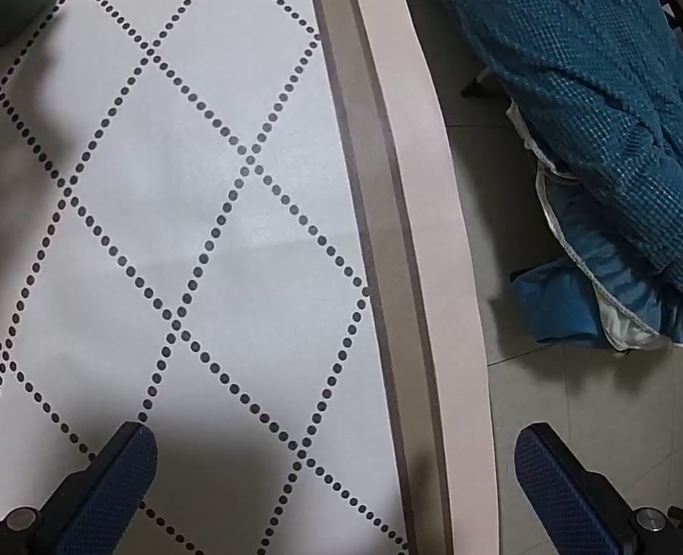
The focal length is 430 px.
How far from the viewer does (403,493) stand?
15.7 cm

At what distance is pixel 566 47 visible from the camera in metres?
0.647

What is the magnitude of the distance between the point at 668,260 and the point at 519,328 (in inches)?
19.39

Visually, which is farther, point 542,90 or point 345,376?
point 542,90

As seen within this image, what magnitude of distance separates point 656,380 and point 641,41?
1117 millimetres

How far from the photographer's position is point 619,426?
44.88 inches

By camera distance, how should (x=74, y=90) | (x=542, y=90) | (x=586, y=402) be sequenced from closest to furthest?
(x=74, y=90) → (x=542, y=90) → (x=586, y=402)

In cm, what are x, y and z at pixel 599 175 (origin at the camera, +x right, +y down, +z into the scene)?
(43.8, -17.9, 63.4)

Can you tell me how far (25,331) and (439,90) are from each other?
110.8cm

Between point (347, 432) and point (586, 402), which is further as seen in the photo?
point (586, 402)

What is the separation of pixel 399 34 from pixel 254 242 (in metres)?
0.113

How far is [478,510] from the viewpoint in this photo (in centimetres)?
16.5

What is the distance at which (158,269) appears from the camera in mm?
140

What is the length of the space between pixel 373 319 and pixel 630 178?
2.217 ft

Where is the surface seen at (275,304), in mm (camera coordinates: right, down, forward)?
(-23, 9, 150)

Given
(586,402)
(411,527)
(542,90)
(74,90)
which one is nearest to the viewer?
(74,90)

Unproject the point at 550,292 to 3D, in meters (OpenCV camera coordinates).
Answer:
(0.419, 0.025, 0.801)

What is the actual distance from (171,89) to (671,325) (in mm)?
886

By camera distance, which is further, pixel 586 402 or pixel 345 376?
pixel 586 402

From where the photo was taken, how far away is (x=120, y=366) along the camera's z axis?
133 mm

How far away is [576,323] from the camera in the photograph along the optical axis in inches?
29.82

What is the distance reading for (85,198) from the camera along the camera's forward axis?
134mm

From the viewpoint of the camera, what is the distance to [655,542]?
0.053m
